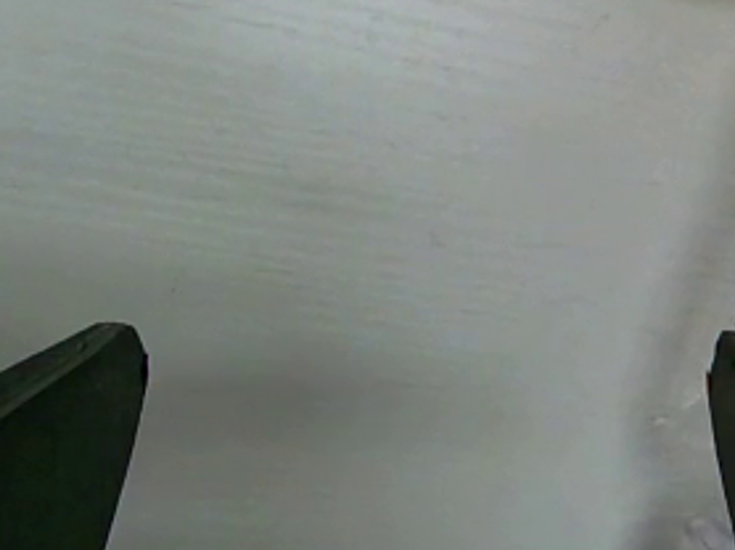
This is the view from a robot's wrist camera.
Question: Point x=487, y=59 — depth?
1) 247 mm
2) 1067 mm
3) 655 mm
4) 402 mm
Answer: 1)

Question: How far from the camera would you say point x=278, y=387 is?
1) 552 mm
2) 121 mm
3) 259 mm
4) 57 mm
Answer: 3)

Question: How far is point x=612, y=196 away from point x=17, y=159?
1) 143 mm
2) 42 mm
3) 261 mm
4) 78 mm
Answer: 1)

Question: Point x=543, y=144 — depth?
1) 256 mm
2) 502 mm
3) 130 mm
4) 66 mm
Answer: 1)

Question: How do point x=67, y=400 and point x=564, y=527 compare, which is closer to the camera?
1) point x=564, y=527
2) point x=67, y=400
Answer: 2)

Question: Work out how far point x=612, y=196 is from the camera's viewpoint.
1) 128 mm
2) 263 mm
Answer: 2)

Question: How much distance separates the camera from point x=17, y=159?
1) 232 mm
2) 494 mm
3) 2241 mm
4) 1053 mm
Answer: 1)

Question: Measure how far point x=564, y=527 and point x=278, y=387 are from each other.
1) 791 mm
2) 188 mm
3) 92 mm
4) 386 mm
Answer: 3)

